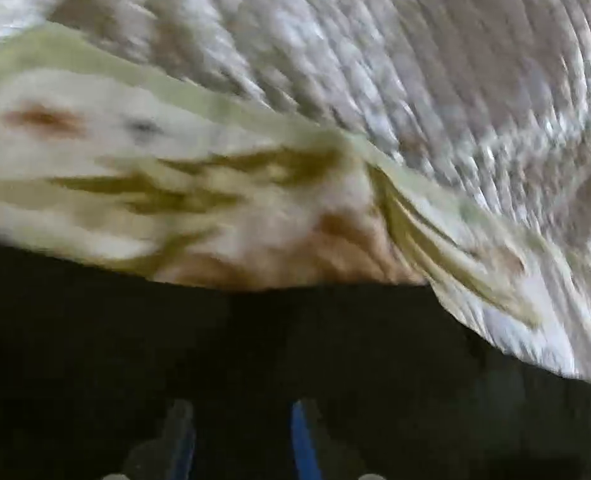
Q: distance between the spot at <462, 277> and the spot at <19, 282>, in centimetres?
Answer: approx 34.7 centimetres
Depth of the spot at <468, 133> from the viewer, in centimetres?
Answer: It's 47.7 centimetres away.
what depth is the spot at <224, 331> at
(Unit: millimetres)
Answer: Its depth is about 176 millimetres.
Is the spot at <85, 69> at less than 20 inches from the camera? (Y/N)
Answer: Y
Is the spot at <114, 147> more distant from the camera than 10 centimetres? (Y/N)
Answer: Y
